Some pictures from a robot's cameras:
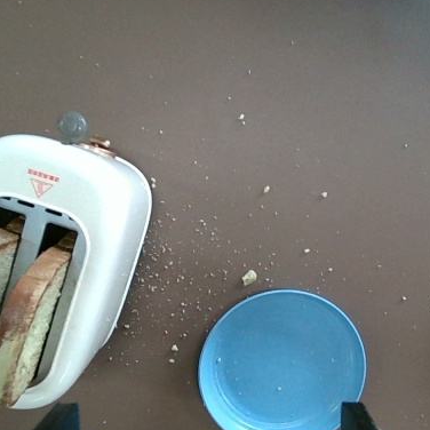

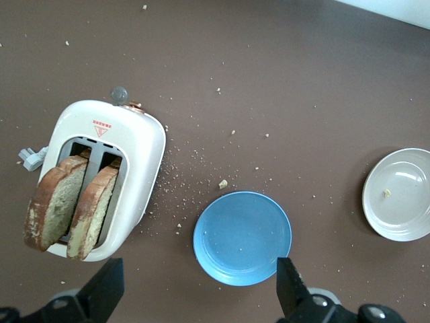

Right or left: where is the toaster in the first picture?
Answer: left
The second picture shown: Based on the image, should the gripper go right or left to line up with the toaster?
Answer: left
